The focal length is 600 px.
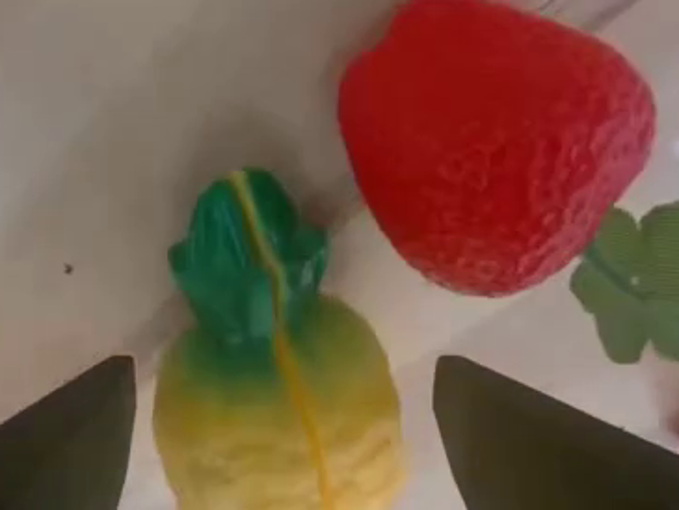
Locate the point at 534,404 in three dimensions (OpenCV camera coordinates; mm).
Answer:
(26, 21, 88)

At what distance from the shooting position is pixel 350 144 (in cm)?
9.5

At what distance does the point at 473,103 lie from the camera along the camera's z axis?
83 mm

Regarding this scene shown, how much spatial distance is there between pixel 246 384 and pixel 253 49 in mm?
56

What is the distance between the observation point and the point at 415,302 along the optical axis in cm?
14.0

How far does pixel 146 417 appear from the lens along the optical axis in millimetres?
156

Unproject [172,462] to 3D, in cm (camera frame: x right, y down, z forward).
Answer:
(-3.1, 3.9, 10.9)

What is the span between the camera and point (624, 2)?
0.349 ft

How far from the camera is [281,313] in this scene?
10.1 cm

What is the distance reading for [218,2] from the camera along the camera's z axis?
9.4cm

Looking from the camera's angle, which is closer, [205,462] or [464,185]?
[464,185]

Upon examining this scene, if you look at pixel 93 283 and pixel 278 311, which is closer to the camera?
pixel 278 311

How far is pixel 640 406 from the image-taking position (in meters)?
0.182

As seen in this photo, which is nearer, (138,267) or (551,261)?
(551,261)

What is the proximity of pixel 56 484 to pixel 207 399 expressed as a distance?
0.040 metres

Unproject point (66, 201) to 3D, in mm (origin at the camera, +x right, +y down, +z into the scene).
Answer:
(-52, -10, 109)

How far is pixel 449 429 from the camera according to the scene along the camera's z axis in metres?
0.104

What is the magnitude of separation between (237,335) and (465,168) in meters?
0.046

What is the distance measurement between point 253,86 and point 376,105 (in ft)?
0.082

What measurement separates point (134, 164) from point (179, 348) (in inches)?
1.40

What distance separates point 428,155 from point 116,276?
0.072 m
